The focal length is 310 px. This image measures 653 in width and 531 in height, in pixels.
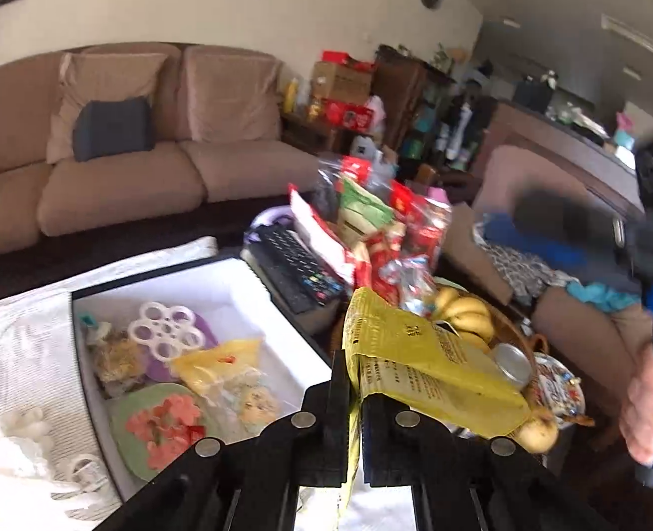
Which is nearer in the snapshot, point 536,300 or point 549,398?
point 549,398

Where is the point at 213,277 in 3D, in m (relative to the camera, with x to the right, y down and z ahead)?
(-0.188, 0.019, 0.488)

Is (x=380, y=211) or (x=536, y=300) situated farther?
(x=536, y=300)

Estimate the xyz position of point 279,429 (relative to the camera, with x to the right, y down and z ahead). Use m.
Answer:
(-0.013, 0.044, 0.075)

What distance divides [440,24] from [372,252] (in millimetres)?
3148

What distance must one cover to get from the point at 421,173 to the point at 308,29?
1.385 m

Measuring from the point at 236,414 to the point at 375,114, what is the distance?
2234 millimetres

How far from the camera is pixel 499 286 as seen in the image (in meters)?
0.990

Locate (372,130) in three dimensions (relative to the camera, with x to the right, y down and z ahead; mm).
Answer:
(329, -1019, 2138)

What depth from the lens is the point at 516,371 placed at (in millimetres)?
392

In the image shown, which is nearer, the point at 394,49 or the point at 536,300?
the point at 536,300

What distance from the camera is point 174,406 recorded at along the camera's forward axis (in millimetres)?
324

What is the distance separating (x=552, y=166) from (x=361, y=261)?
55.16 inches

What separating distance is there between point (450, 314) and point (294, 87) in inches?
72.96

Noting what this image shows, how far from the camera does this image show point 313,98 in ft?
6.125

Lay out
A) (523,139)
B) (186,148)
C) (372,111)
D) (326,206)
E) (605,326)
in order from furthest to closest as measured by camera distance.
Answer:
1. (372,111)
2. (523,139)
3. (186,148)
4. (605,326)
5. (326,206)

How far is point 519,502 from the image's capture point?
0.041 m

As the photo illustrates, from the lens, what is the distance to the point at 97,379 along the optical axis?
30.5 cm

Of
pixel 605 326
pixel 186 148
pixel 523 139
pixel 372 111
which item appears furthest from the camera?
pixel 372 111

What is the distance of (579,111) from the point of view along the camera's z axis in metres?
1.179

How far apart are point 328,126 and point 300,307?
120.9 cm

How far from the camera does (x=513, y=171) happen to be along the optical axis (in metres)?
1.305

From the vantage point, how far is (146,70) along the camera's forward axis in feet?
3.369
